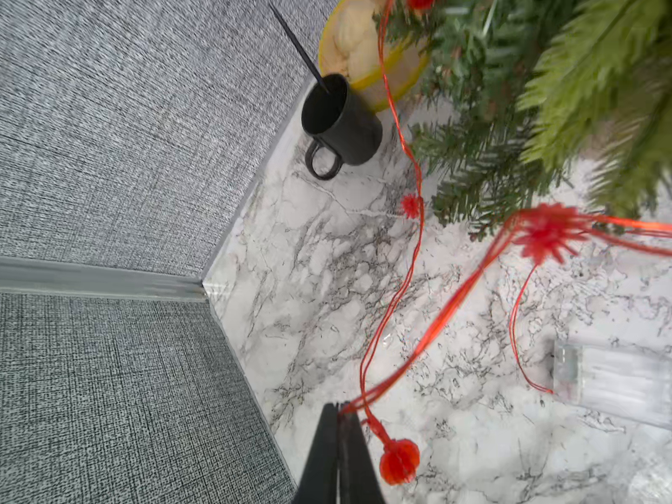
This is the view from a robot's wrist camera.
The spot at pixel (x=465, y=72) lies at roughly 130 millimeters from the camera.
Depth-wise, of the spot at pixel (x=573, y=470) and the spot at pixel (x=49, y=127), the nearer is the spot at pixel (x=573, y=470).
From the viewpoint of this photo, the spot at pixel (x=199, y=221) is 626 millimeters away.
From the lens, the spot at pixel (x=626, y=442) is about 242 millimeters away.
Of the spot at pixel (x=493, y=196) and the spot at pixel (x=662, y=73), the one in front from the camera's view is the spot at pixel (x=662, y=73).
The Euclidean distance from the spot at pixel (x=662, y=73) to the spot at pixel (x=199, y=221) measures 673 millimeters.
